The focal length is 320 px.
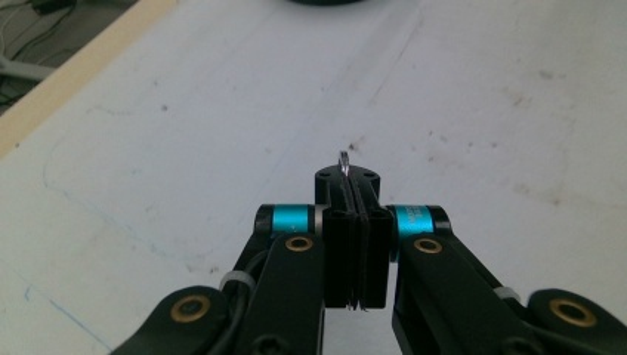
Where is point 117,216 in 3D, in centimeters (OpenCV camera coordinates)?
(-13.2, 2.6, 21.5)

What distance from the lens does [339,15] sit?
11.30 inches

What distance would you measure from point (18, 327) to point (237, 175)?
15.3cm

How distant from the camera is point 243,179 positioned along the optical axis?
216 mm

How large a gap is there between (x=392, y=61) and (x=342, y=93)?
0.164 ft

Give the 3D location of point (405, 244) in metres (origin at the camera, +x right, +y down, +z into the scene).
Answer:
(0.021, 0.015, 0.074)

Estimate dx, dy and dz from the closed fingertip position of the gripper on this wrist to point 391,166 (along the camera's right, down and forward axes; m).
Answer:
(0.040, -0.015, 0.092)

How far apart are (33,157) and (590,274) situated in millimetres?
379

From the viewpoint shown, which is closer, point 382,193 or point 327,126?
point 382,193

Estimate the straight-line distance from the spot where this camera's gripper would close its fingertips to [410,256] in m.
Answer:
0.047

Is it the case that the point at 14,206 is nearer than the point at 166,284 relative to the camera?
No

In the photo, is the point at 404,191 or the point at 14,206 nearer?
the point at 404,191

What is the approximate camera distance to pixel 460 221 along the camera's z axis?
18.2cm

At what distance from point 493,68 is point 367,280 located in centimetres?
22.0

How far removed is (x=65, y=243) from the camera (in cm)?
21.0

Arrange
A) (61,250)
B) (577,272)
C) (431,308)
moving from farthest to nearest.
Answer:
(61,250), (577,272), (431,308)

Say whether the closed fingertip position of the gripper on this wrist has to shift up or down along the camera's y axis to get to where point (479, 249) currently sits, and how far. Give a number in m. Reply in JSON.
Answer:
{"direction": "down", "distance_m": 0.032}

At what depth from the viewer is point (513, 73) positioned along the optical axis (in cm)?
22.9

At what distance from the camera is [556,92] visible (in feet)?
0.710

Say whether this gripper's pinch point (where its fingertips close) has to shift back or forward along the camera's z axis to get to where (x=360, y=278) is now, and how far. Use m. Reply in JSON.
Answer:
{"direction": "back", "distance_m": 0.033}

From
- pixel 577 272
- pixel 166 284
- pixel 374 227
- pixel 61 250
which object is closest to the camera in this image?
pixel 374 227

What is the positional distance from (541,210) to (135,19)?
42.1cm

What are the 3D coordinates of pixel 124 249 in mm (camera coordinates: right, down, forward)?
(-120, 46, 202)

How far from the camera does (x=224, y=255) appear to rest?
19.1 centimetres

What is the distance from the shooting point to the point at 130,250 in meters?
0.201

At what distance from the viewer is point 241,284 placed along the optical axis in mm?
65

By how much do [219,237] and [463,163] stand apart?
0.519 feet
